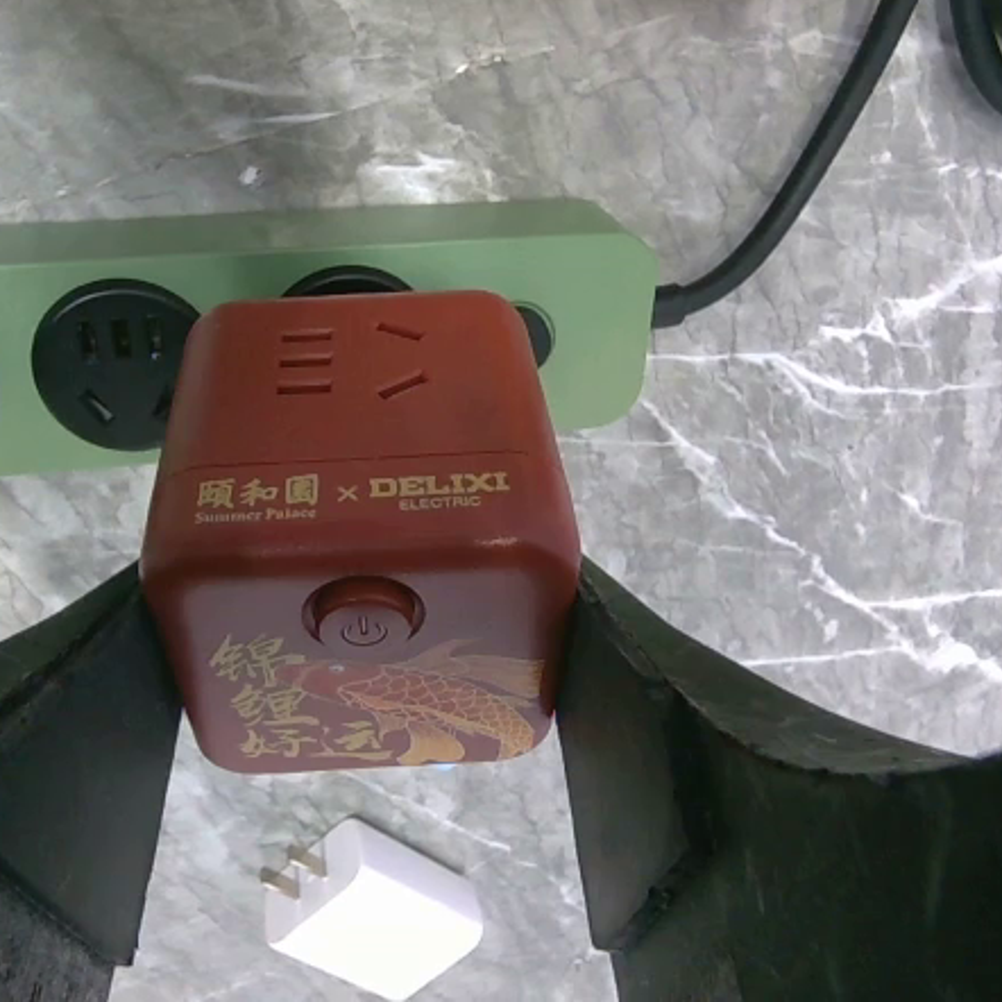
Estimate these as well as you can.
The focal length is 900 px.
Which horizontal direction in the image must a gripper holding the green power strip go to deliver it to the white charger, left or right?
Left
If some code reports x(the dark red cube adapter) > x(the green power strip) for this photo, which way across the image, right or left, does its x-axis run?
Left
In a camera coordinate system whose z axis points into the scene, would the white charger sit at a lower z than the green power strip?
No
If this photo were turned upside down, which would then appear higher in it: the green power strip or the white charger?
The white charger
